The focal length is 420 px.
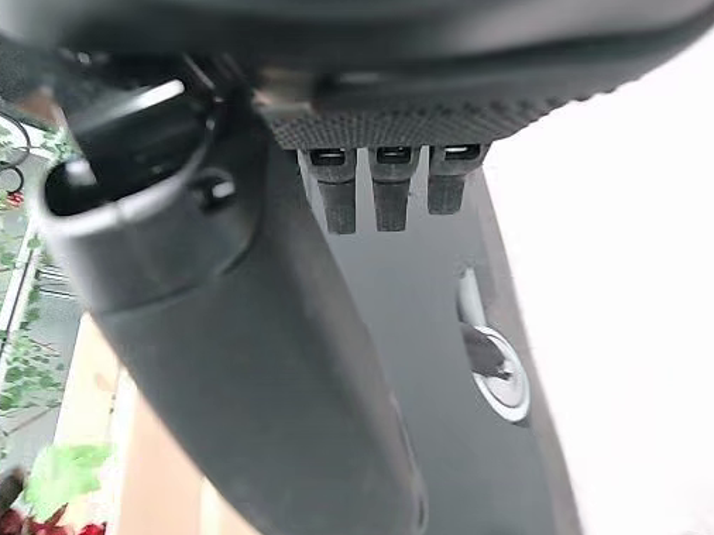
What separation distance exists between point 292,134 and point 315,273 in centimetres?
3.5

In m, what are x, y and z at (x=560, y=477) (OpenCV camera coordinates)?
(0.266, 0.275, 0.578)

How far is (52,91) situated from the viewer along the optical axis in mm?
51

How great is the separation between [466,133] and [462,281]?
1.824 ft

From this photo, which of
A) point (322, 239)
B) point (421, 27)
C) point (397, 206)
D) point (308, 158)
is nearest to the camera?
point (421, 27)

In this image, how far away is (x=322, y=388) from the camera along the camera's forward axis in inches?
2.74

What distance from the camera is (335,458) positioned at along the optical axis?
0.08 m

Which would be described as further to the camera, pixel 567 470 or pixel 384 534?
pixel 567 470

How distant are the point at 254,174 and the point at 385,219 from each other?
4.95 inches

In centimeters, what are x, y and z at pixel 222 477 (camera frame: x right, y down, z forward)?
(-2.3, 3.6, 7.4)

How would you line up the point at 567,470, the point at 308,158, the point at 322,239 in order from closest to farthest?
the point at 322,239
the point at 308,158
the point at 567,470

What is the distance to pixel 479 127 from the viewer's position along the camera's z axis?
0.269 feet

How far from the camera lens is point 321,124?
0.08 meters

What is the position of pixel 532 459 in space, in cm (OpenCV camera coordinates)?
(22.3, 24.3, 55.9)

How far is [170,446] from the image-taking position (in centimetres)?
32.2

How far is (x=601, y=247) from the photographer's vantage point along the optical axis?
0.61 metres

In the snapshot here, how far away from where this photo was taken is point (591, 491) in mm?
564

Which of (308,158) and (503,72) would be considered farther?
(308,158)

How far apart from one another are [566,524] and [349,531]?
592 mm

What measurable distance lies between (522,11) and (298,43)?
0.03m

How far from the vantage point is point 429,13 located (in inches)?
1.87

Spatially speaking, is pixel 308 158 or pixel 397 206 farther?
pixel 397 206

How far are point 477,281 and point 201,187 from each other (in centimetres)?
63.1
